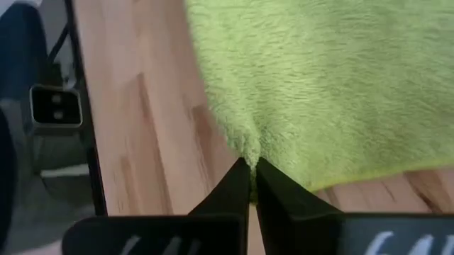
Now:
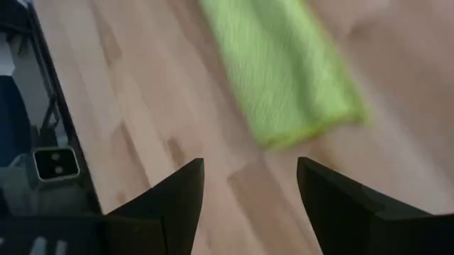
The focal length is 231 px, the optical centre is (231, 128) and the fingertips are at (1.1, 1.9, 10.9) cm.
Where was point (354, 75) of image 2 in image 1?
out of view
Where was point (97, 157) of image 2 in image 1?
[104, 106]
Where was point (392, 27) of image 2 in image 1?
out of view
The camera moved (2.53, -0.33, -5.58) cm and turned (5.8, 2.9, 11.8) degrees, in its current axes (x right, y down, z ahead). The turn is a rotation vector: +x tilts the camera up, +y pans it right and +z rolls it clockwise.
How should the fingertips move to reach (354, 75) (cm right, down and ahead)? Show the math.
In image 1: out of view, so can't triangulate
Estimated depth ≈ 15.9 cm
Right of the camera = (x - centre x) · depth / focal length = (354 - 231) · 15.9 / 231 = 8.5 cm
Down from the camera = (y - centre y) · depth / focal length = (75 - 128) · 15.9 / 231 = -3.6 cm
Offset = (right, down, depth) - fingertips = (8.5, -3.6, 15.9) - (1.1, 1.9, 10.9) = (7.4, -5.5, 5.0) cm
Between the fingers? no
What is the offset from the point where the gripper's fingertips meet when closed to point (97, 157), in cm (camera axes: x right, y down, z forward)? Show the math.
In image 1: (104, 106)
Lens distortion: small
Corrected for the turn = (104, 106) rotated by (-5.8, -2.9, -11.8) degrees = (89, 157)
Shift in x = 89 - 97 = -8 px, too small to triangulate
Estimated depth ≈ 29.3 cm
Right of the camera = (x - centre x) · depth / focal length = (97 - 231) · 29.3 / 231 = -17.0 cm
Down from the camera = (y - centre y) · depth / focal length = (157 - 128) · 29.3 / 231 = 3.7 cm
Offset = (right, down, depth) - fingertips = (-17.0, 3.7, 29.3) - (1.1, 1.9, 10.9) = (-18.1, 1.8, 18.4) cm
Between the fingers? no
